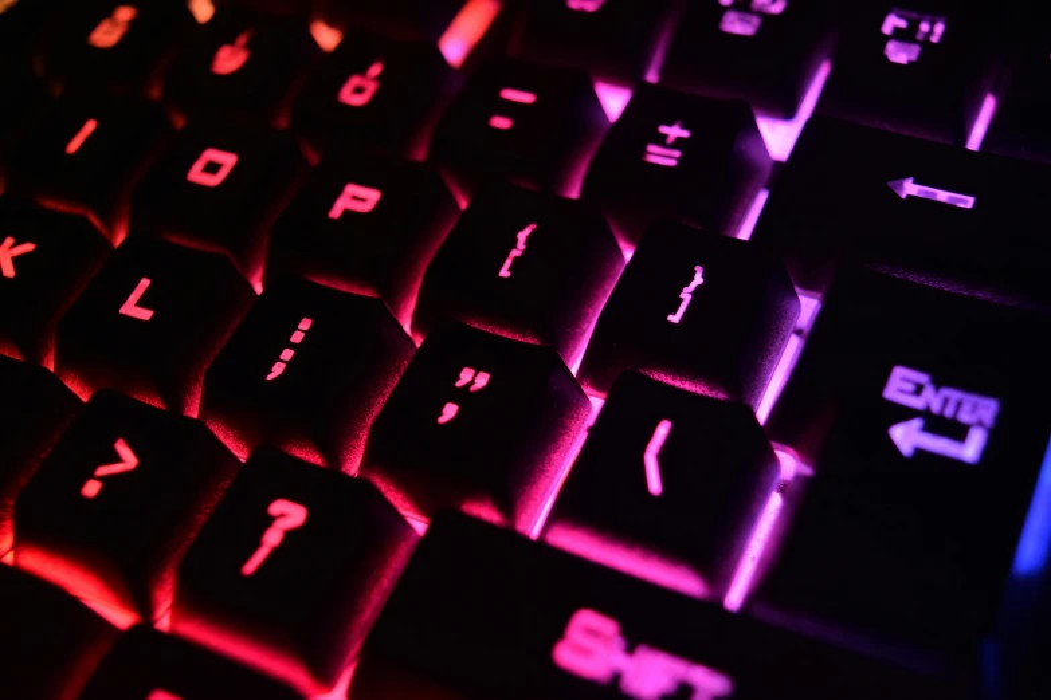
Where along the depth axis is the black keycap at column 587, row 633, counting from the camera?
118 millimeters
Is the camera closer to point column 471, row 592 than to point column 422, row 236? Answer yes or no.
yes
How far does the camera sit from the enter key arrow symbol at column 938, row 443?
121 millimeters
Distance of point column 712, row 366 from the lens?
128 millimeters
